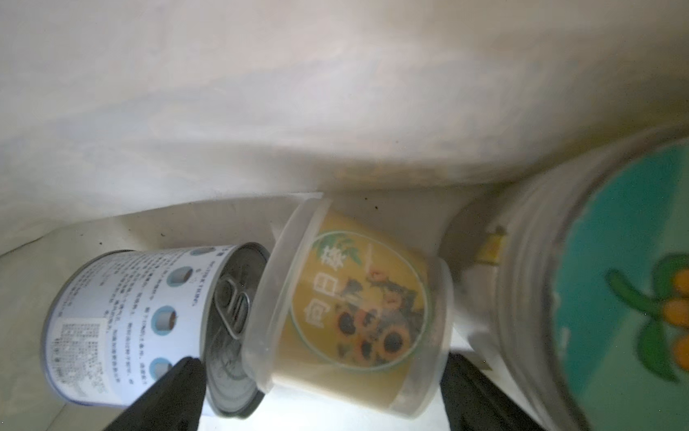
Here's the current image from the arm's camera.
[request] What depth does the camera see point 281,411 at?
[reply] 16.7 cm
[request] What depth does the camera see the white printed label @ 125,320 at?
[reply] 9.8 cm
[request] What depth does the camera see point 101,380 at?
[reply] 9.8 cm
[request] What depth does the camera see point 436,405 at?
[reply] 15.2 cm
